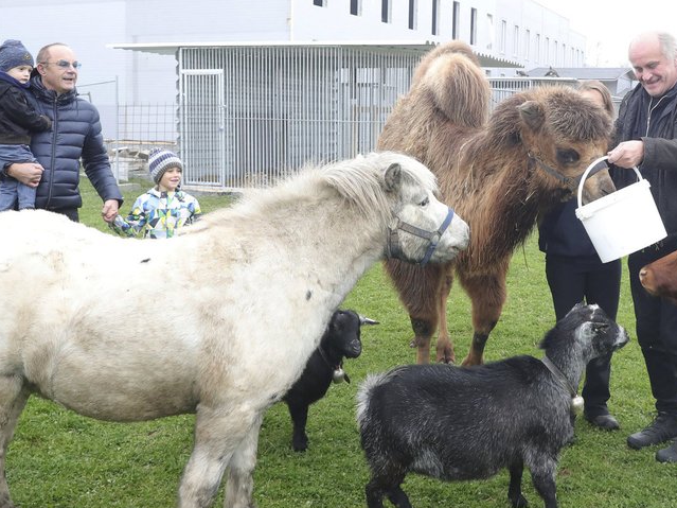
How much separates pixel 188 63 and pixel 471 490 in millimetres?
15970

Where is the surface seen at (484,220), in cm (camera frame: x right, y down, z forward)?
(104, -24, 516)

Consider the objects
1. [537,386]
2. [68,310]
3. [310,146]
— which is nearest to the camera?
[68,310]

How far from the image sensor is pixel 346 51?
17058mm

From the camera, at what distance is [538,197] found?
494 centimetres

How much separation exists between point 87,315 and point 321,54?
15.1m

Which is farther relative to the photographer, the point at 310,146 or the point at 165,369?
the point at 310,146

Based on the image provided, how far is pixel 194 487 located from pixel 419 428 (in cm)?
113

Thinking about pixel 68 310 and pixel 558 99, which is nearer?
pixel 68 310

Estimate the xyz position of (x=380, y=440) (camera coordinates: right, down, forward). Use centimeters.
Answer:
(21, 93, 370)

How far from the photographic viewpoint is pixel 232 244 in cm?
324

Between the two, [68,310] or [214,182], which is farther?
[214,182]

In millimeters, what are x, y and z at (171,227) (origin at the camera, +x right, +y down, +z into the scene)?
(-1197, -193, 5401)

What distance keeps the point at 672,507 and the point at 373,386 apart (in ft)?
5.84

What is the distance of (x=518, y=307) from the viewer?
8.29 m

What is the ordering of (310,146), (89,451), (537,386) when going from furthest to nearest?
(310,146)
(89,451)
(537,386)

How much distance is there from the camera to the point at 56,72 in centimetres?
494

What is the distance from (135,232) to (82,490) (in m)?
1.91

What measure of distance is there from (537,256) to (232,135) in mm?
8916

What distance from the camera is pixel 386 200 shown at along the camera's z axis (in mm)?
3347

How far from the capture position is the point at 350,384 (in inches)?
231

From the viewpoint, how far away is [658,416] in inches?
191

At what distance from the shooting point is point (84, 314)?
3023 millimetres
